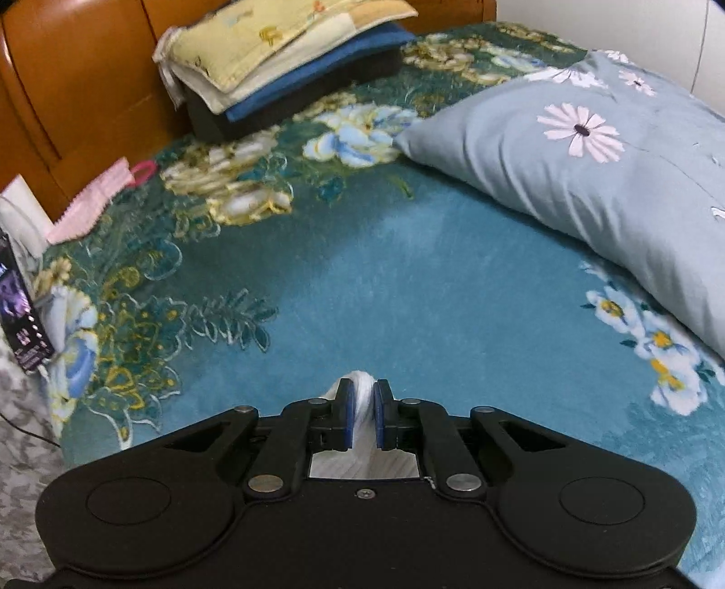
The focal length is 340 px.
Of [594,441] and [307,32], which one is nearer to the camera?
[594,441]

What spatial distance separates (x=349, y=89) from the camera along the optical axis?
56.3 cm

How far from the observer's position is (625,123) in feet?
1.188

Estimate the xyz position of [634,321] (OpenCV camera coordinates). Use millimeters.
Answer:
(252, 18, 247)

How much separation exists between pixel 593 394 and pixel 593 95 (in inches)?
20.25

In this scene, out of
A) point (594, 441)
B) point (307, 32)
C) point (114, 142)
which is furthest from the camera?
point (114, 142)

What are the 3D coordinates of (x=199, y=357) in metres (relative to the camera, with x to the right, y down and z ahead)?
(-0.149, 0.048, 0.269)

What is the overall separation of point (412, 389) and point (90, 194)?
24.52 inches

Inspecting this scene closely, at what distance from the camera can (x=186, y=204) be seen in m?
0.407

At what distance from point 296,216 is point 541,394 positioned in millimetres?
305

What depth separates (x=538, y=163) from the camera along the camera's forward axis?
0.296 m

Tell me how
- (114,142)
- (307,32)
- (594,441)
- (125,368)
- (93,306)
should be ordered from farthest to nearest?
(114,142), (307,32), (93,306), (125,368), (594,441)

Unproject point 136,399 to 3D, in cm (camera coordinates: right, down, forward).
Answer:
(-21.2, 8.8, 24.6)

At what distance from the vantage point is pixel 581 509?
0.144ft

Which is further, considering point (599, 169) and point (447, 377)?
point (599, 169)

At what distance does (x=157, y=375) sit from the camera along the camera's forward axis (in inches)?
10.23

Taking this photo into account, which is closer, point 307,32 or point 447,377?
point 447,377

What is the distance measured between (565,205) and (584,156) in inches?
3.62

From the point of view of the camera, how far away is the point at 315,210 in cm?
36.8

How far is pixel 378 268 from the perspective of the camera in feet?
1.014

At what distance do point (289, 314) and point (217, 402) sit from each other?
9.8 cm

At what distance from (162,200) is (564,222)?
1.727 ft

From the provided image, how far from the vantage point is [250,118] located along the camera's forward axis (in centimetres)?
47.0
